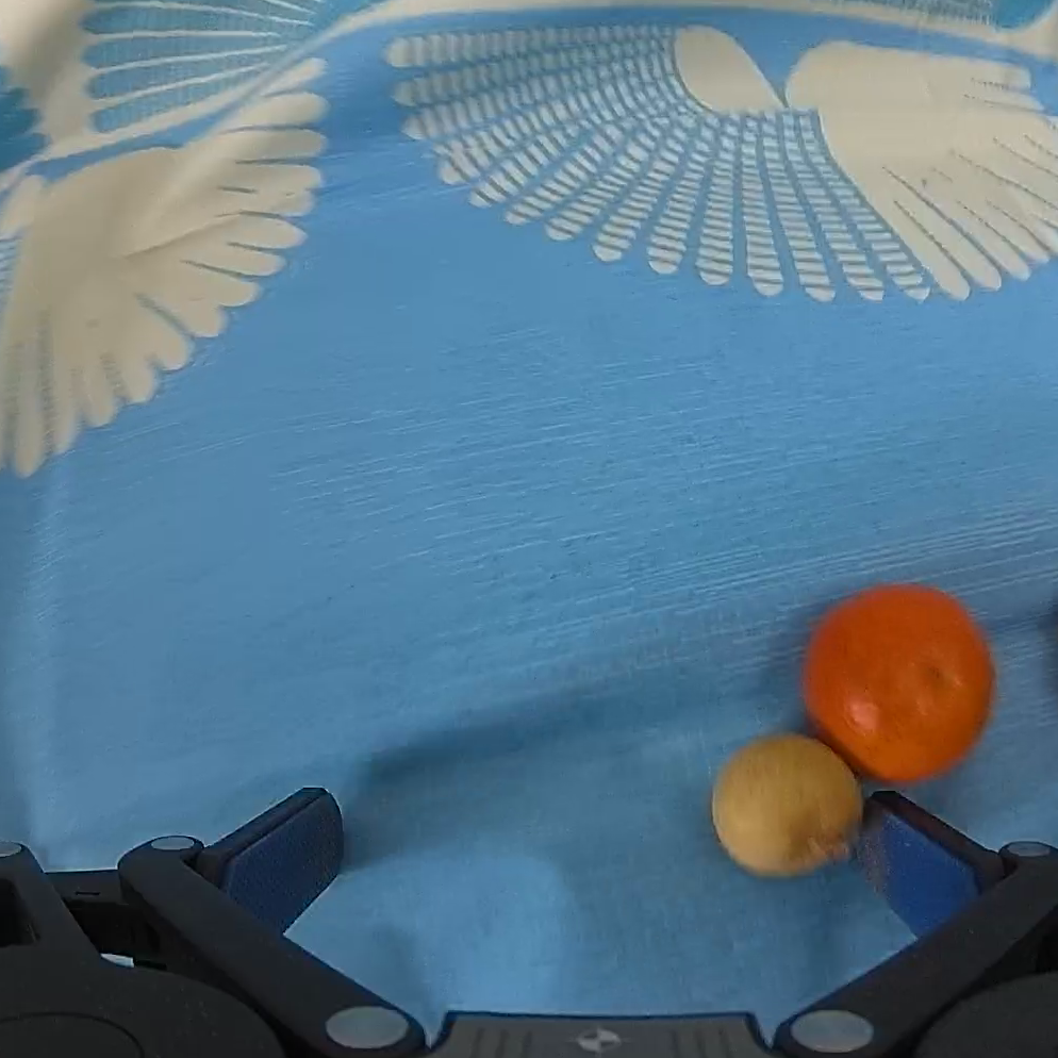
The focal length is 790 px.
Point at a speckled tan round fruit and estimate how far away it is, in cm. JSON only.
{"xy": [783, 805], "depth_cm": 13.5}
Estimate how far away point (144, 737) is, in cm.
15.9
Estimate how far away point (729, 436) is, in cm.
18.7
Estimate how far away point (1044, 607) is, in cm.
16.5
